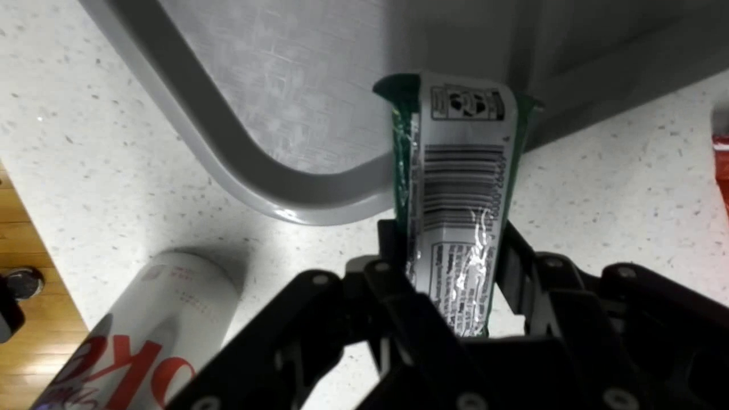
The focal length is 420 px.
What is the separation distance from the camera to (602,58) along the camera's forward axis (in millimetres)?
171

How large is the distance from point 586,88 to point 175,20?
171 millimetres

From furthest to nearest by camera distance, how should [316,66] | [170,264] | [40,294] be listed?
[40,294] → [170,264] → [316,66]

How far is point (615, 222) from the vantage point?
0.698 feet

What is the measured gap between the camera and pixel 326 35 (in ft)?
0.561

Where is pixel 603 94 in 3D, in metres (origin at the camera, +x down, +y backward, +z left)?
(-0.043, -0.167, -0.095)

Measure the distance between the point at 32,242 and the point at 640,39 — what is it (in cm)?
171.2

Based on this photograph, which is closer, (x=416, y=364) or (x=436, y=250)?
(x=416, y=364)

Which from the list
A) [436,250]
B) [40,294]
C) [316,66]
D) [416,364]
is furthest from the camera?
[40,294]

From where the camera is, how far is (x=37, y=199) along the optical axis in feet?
0.720

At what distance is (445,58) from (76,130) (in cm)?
17.6

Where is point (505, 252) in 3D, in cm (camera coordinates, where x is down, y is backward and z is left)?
(1.9, -15.0, -5.0)

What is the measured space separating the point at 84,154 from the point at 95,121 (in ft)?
0.067

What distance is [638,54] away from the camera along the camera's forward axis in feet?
0.546

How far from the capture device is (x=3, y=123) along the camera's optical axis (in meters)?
0.199

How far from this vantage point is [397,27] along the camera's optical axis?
0.168 meters

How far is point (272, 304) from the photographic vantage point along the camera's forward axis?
0.356 ft

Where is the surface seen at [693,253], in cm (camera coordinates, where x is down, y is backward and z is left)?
(2.8, -22.0, -17.2)

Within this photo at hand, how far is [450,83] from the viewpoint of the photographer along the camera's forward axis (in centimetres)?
13.5

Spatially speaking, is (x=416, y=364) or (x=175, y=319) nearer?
(x=416, y=364)

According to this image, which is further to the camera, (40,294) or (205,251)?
(40,294)

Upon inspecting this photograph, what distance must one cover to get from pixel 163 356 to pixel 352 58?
0.148m
